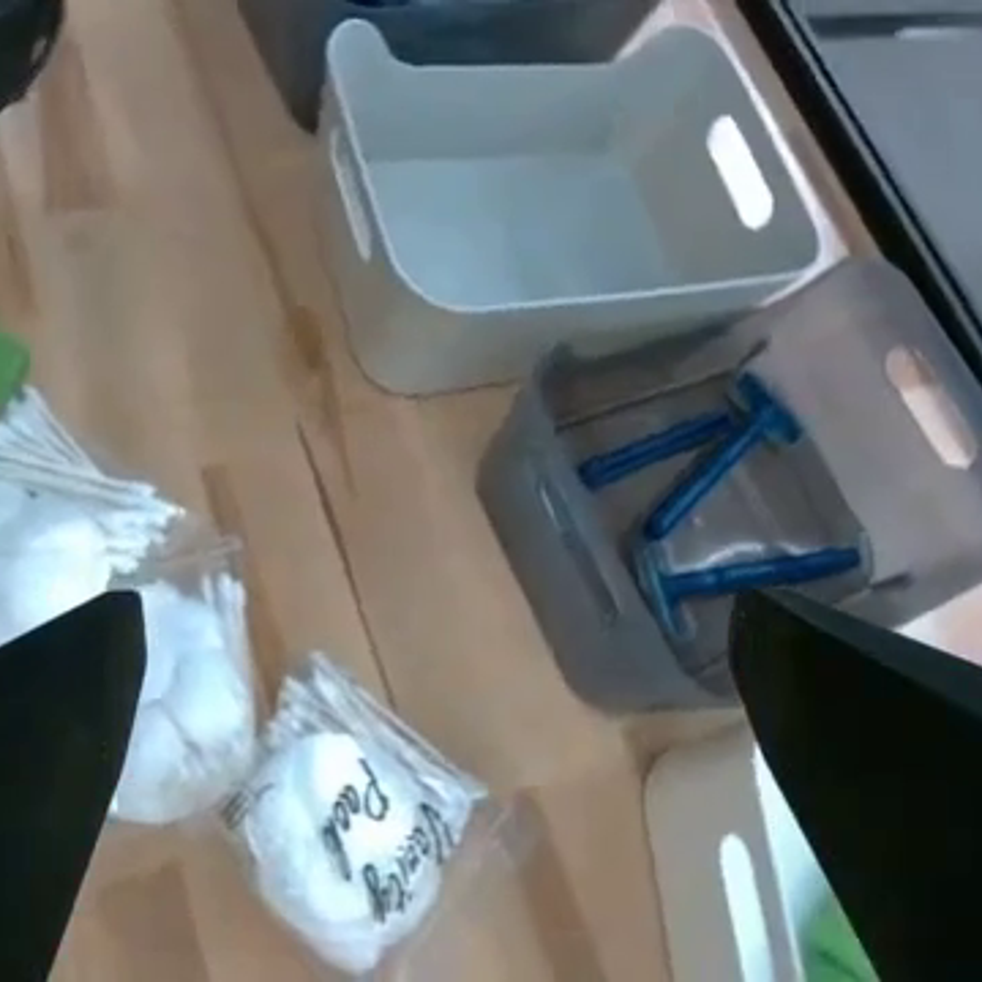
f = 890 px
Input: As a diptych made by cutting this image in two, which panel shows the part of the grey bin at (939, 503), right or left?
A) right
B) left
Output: A)
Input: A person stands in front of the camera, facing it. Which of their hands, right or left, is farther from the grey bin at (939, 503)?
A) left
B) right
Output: B)
